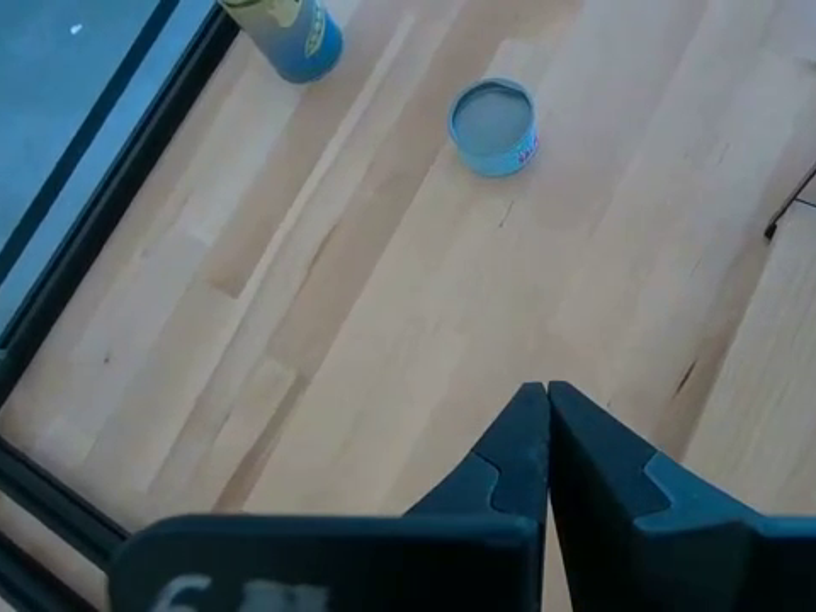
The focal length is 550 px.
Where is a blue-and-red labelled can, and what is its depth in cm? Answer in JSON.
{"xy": [490, 121], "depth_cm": 40.9}
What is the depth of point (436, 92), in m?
0.454
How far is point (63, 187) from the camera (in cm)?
162.0
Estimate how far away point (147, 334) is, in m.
0.450
